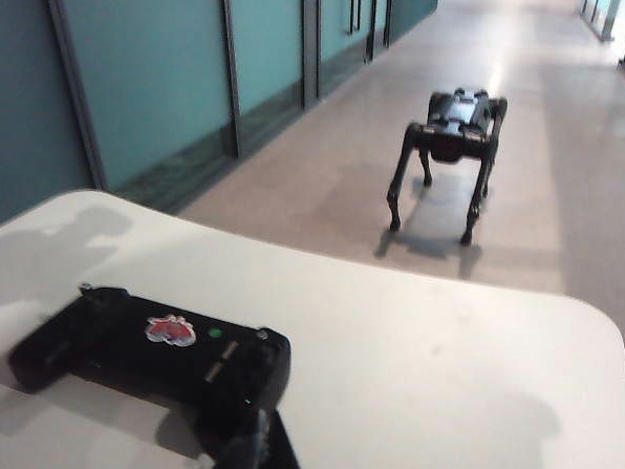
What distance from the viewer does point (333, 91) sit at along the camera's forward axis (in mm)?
3910

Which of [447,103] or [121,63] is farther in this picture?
[447,103]

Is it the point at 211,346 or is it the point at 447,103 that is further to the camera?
the point at 447,103

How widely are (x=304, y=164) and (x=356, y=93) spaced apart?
1.477 metres

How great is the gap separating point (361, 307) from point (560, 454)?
212mm

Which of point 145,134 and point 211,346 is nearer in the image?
point 211,346

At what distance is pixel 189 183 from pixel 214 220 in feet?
0.978

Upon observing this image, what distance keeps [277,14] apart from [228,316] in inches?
103.69

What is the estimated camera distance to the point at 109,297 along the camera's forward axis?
442 mm

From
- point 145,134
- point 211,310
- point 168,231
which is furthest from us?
point 145,134

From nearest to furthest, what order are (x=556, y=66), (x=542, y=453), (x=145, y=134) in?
1. (x=542, y=453)
2. (x=145, y=134)
3. (x=556, y=66)

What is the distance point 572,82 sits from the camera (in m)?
4.178

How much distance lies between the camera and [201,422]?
341 millimetres

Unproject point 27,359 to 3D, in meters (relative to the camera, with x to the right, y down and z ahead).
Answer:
(-0.228, 0.100, 0.383)

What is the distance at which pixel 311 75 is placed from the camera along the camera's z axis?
3.417 meters

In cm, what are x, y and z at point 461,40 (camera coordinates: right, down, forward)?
(168.8, -219.3, 541.5)

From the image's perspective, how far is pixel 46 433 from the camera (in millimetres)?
367

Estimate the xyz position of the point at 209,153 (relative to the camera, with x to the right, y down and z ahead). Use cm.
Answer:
(-51.5, -40.3, 237.2)

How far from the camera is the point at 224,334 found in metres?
0.420

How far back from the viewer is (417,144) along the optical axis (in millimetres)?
1769

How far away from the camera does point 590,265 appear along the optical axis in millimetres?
1821

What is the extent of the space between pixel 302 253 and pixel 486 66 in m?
4.730

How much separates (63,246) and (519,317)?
1.734 ft
